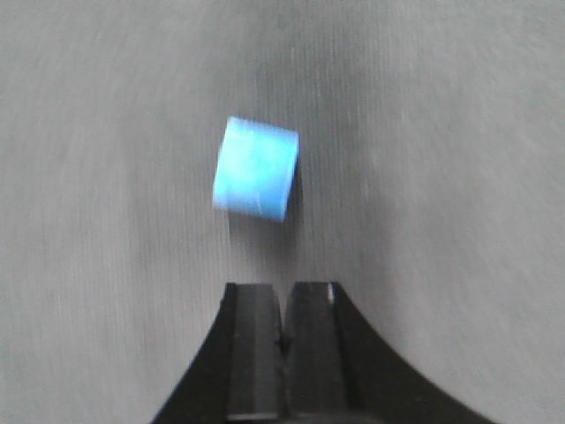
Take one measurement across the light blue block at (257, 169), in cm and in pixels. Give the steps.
Physical size ≈ 3.4 cm
Opposite edges: (218, 160), (292, 177)
Apparent size = √((292 - 218)² + (177 - 160)²) = 76 px
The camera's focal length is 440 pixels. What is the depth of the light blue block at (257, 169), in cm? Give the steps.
Distance = focal length × physical size / apparent size = 440 × 3.4 / 76 = 19.7 cm
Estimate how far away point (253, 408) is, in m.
0.072
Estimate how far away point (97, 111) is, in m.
0.215
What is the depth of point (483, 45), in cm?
20.7
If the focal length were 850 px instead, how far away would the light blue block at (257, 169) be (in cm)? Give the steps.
Distance = focal length × physical size / apparent size = 850 × 3.4 / 76 = 38.0 cm
